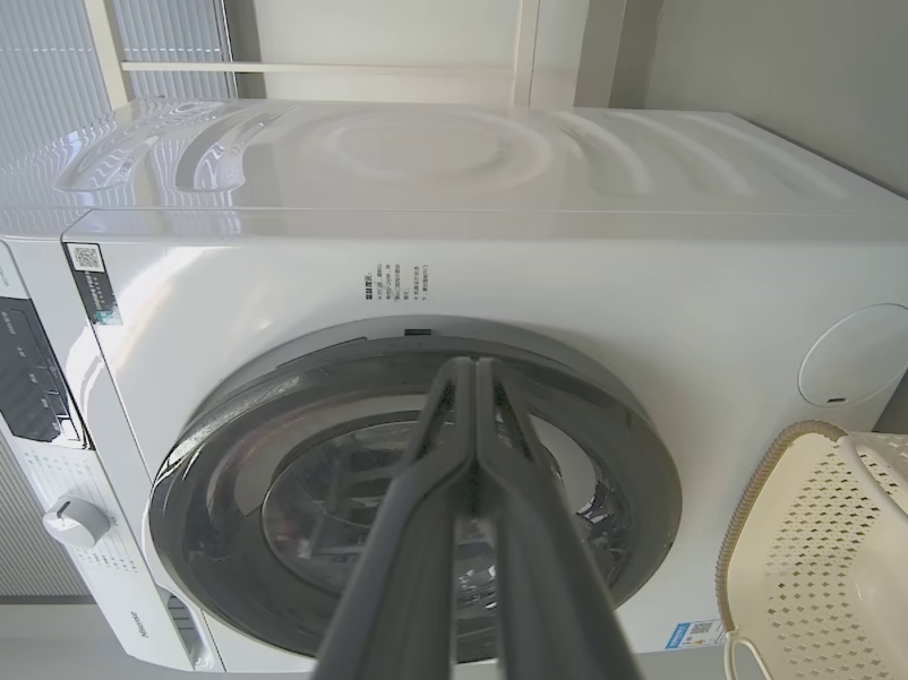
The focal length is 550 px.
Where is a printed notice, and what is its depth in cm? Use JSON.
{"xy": [395, 283], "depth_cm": 38.8}
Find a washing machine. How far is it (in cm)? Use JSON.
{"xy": [214, 281], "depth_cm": 38.3}
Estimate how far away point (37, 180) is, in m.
0.436
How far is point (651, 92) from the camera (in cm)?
98.5
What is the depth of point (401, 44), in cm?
107.4
